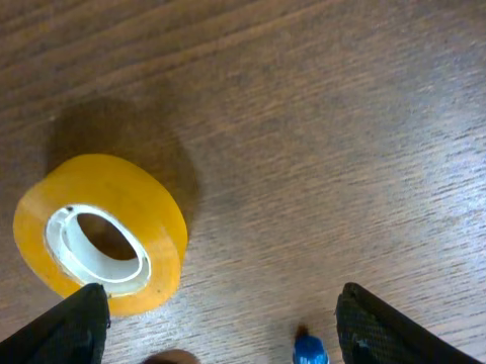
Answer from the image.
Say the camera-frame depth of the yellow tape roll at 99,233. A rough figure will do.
About 5in
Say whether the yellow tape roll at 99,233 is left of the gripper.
Yes
